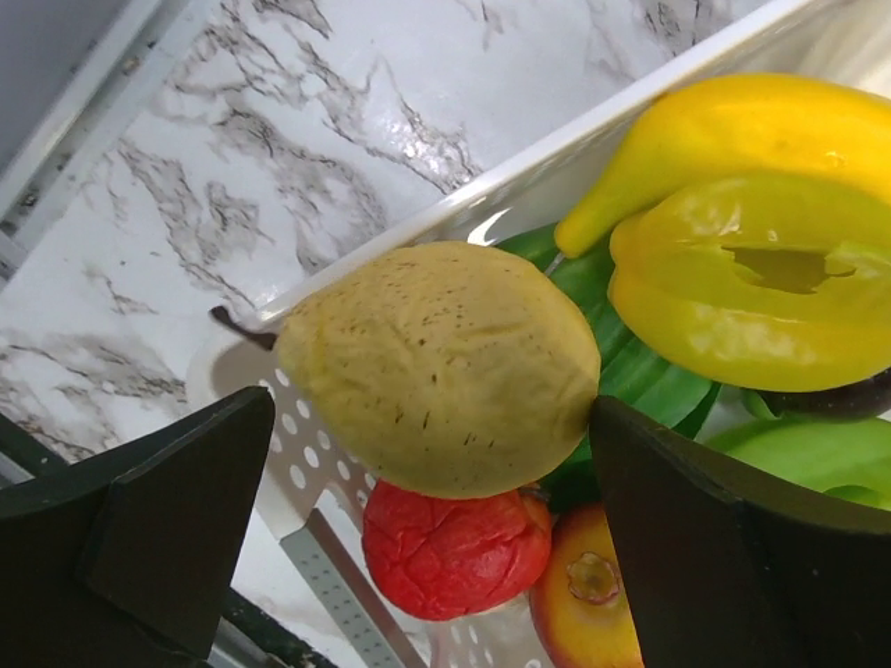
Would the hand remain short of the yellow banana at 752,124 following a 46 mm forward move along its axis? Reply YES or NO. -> YES.
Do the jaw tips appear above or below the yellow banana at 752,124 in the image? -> The jaw tips appear below the yellow banana at 752,124 in the image.
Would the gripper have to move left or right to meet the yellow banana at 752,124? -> Right, as far as I can tell.
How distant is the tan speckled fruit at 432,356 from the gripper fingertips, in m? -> Something like 0.028 m.
